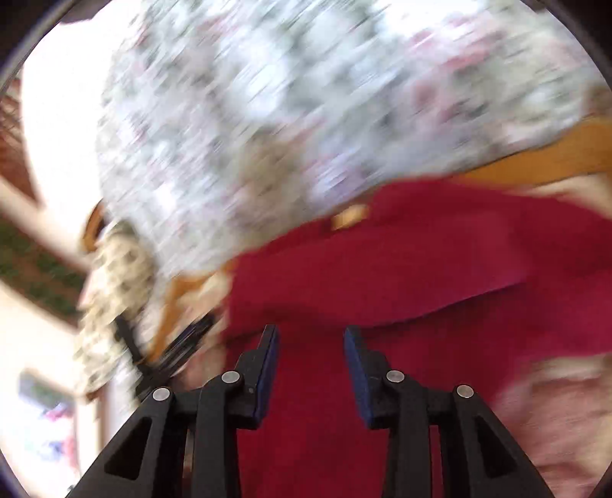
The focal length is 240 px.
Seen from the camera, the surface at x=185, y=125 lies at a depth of 309 millimetres.
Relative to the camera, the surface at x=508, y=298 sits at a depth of 118 millimetres.
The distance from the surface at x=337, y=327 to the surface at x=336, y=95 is 241 millimetres.
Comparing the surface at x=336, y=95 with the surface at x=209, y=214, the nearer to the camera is the surface at x=336, y=95.
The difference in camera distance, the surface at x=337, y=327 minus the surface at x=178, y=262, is -456 millimetres.
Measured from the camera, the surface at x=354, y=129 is 229 millimetres away.
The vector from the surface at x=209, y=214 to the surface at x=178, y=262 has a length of 306 millimetres.
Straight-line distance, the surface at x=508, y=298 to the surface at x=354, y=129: 226 millimetres.
